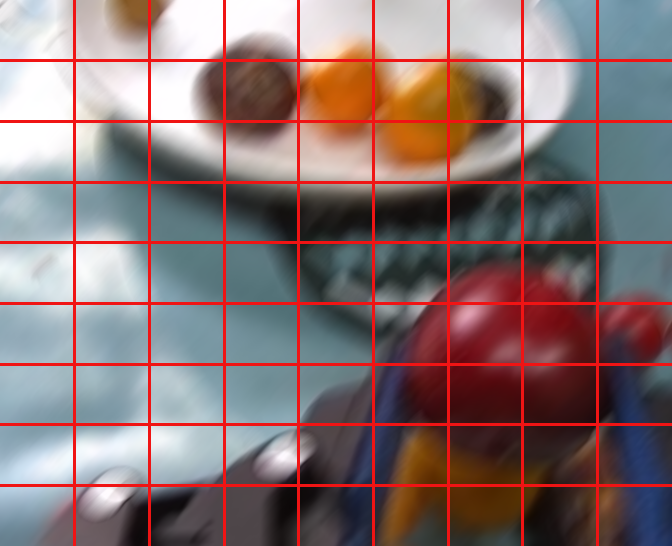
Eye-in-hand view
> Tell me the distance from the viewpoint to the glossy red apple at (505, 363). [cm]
9.8
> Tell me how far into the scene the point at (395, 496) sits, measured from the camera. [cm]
14.3
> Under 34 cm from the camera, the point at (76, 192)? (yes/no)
Yes.
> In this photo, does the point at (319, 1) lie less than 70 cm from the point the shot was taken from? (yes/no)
Yes.
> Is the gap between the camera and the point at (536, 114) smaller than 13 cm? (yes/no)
No.
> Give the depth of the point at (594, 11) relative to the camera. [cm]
37.0
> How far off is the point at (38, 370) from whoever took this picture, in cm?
17.3
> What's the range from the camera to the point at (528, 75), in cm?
28.0
